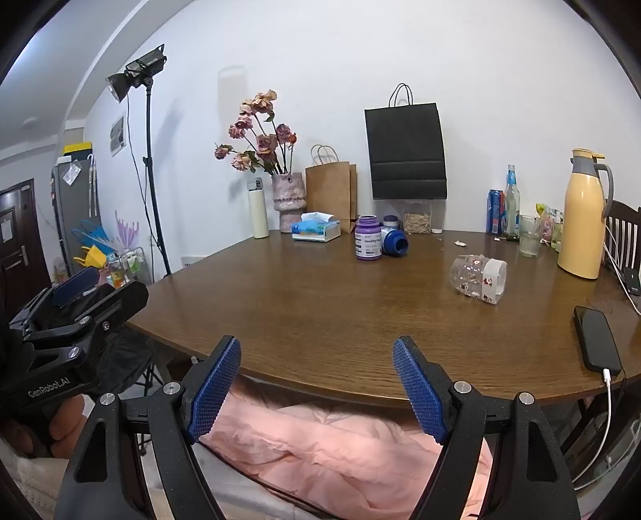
### Width of the purple jar greater than 3cm?
yes

### How far back from the lens is the cup?
49.3cm

### How far is it from the purple jar at <368, 241> over to the cup at <526, 244>?
46.3cm

### How much distance separates the camera from the purple jar?
55.2cm

### Can you estimate how long the purple jar is?
10.3cm

